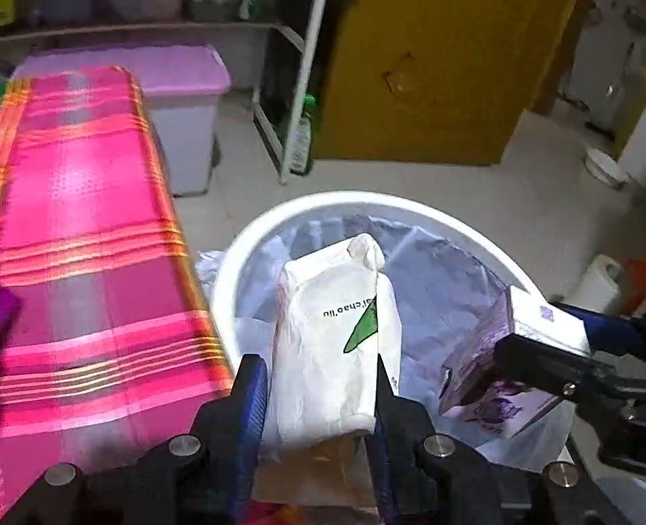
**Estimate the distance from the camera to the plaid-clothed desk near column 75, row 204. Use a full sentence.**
The plaid-clothed desk near column 75, row 204 sits 21.3 cm from the camera.

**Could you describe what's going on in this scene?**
Two black grippers are holding items over a round white bin with a liner: a crumpled white package with a green mark, and a white and purple box. To the left is a surface covered with a bright pink striped cloth. Behind are a lidded storage tub, a metal rack and a brown door on a pale floor.

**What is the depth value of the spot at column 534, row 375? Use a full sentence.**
The range from the camera to the spot at column 534, row 375 is 15.0 cm.

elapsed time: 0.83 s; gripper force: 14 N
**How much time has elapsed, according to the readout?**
0.83 s

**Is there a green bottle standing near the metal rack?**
Yes, there is.

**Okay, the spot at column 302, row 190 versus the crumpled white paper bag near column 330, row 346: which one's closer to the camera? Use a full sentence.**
The spot at column 302, row 190 and the crumpled white paper bag near column 330, row 346 differ in depth, and the closer of them is the crumpled white paper bag near column 330, row 346.

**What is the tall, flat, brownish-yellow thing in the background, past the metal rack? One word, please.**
Door

